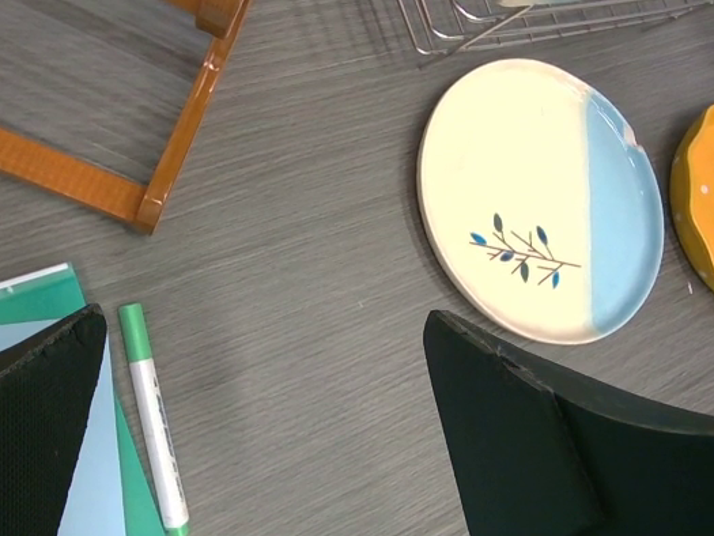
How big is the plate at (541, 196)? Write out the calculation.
True size ≈ 20.5 cm
Edge pixels: (468, 73), (611, 331)
Size in pixels = √((611 − 468)² + (331 − 73)²) = 295 px
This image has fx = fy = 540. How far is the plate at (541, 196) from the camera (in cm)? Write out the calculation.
Distance from the camera = focal length × true size ÷ size in pixels = 540 × 20.5 ÷ 295 = 37.5 cm
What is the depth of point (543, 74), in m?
0.397
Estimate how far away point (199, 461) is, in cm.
28.7
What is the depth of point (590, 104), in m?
0.406
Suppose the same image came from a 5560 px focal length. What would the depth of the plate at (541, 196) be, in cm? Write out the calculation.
Distance from the camera = focal length × true size ÷ size in pixels = 5560 × 20.5 ÷ 295 = 386.4 cm
